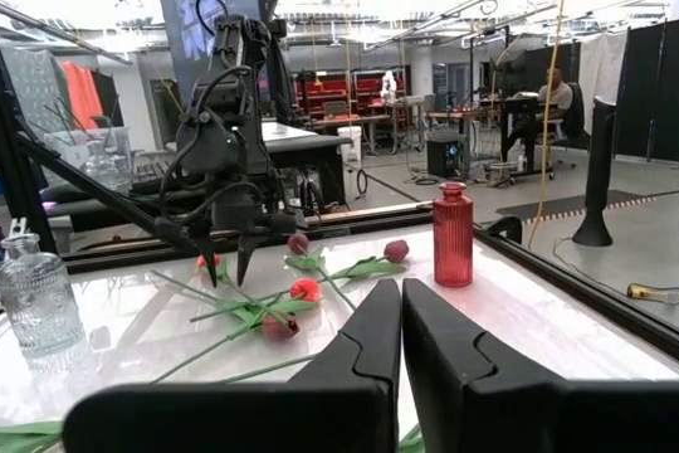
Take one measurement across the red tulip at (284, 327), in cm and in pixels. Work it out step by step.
Physical size ≈ 4.0 cm
Endpoints: (262, 327), (298, 327)
Size in the image = 298 - 262 = 36 px
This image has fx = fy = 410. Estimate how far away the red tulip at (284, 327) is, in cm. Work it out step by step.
Distance = focal length · physical size / size in the image = 410 · 4.0 / 36 = 45.6 cm
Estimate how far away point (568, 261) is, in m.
2.69
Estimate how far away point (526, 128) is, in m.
4.80
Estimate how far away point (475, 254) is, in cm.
64.1
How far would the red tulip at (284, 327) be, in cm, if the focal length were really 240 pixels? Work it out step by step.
Distance = focal length · physical size / size in the image = 240 · 4.0 / 36 = 26.7 cm
